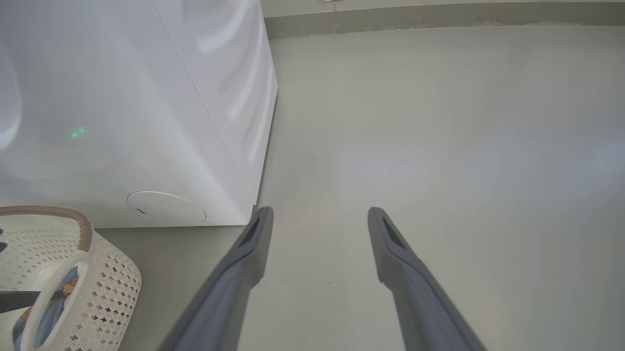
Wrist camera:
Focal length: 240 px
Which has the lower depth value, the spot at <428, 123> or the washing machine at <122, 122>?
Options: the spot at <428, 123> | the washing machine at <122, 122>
the washing machine at <122, 122>
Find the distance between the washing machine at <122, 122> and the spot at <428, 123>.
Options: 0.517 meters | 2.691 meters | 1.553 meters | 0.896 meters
0.517 meters
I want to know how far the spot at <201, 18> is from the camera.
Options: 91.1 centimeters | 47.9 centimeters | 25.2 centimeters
25.2 centimeters
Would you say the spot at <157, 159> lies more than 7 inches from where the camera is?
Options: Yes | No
Yes
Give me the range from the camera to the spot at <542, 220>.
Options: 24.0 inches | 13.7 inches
13.7 inches
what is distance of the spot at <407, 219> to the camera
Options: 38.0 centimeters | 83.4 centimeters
38.0 centimeters
